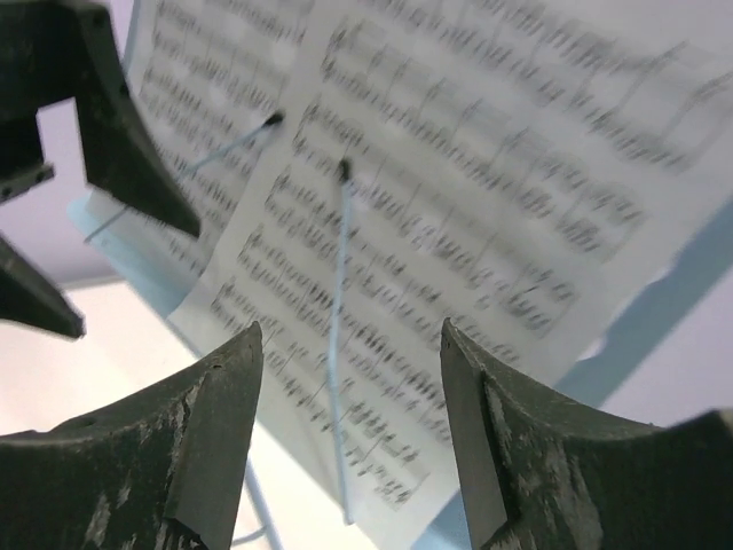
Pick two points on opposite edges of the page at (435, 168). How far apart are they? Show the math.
Real span ≈ 21.2 cm
Edge pixels: (303, 46), (606, 326)
Apparent span = √((606 - 303)² + (326 - 46)²) = 413 px
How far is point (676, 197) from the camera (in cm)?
17.4
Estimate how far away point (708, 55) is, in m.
0.163
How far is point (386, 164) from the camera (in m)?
0.235
